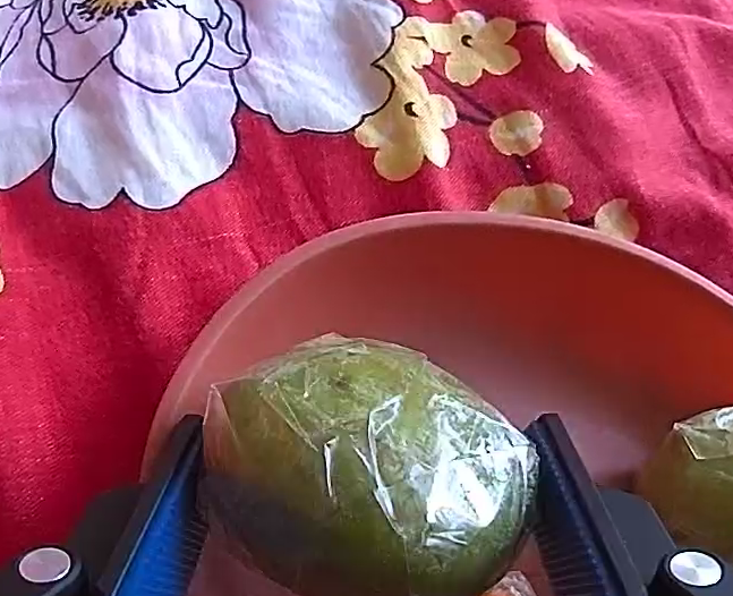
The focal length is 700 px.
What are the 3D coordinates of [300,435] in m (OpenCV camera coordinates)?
(-0.009, 0.019, 0.095)

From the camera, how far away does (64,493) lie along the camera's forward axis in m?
0.119

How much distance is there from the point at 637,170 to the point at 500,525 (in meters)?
0.119

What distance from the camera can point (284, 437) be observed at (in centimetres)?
9.5

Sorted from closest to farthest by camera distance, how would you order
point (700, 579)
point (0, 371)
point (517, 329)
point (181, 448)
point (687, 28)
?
point (700, 579) → point (181, 448) → point (0, 371) → point (517, 329) → point (687, 28)

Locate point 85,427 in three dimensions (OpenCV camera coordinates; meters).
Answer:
(-0.054, 0.026, 0.126)

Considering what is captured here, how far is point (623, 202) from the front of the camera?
0.174 m

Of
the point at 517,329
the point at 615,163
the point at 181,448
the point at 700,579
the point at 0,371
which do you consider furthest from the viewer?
the point at 615,163

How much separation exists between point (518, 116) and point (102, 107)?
0.356ft

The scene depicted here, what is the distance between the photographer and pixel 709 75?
0.683 feet

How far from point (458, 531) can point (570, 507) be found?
0.65 inches

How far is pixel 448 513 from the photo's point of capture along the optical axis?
3.57 inches

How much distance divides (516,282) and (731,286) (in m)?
0.071

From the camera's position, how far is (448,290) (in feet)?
0.471

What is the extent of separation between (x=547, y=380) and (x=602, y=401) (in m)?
0.014

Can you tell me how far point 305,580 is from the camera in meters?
0.093

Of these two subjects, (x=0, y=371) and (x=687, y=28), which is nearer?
(x=0, y=371)

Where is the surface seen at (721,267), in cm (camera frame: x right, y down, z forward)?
(9.6, -0.7, 17.2)

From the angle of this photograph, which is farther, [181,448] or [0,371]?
[0,371]

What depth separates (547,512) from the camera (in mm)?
101

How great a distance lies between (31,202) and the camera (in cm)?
14.6

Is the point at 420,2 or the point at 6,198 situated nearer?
the point at 6,198

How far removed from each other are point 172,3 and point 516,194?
11.2 centimetres
